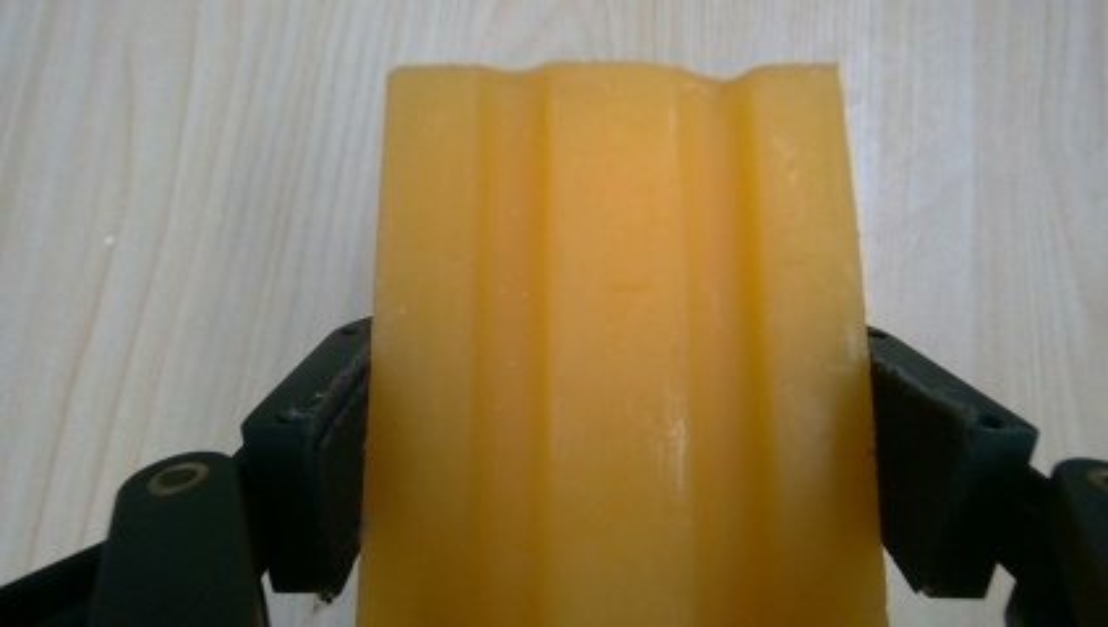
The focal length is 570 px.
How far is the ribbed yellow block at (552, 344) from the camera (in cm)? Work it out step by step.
Physical span ≈ 6.6 cm
Endpoints: (372, 344), (866, 344)
Apparent span = 866 - 372 = 494 px
Distance = focal length × physical span / apparent span = 570 × 6.6 / 494 = 7.6 cm
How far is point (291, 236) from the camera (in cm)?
17.4
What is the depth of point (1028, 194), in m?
0.171
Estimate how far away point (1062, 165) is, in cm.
17.2
